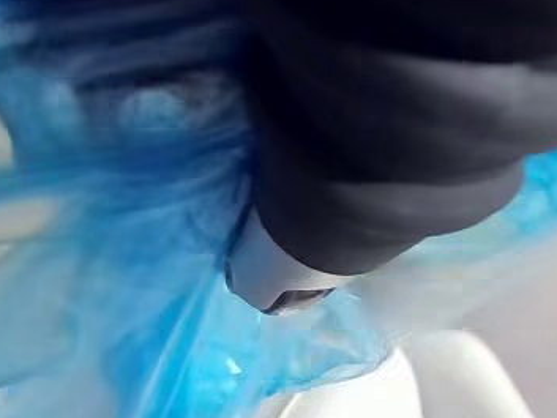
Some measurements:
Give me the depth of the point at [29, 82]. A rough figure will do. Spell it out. four inches
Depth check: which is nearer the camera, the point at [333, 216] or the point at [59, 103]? the point at [333, 216]
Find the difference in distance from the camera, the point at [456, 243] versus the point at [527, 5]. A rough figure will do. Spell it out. three inches
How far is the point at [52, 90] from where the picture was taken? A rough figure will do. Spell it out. four inches
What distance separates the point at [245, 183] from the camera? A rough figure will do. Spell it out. four inches
